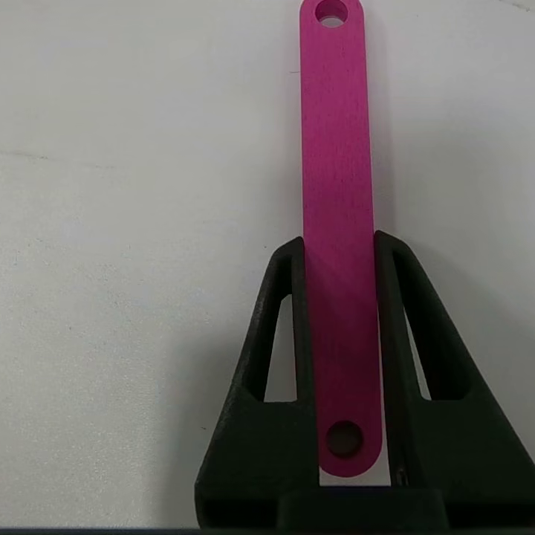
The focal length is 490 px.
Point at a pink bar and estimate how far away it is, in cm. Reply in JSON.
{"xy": [337, 186], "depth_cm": 12.3}
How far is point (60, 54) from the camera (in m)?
0.14
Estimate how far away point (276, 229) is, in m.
0.13
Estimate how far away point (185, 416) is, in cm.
12.0
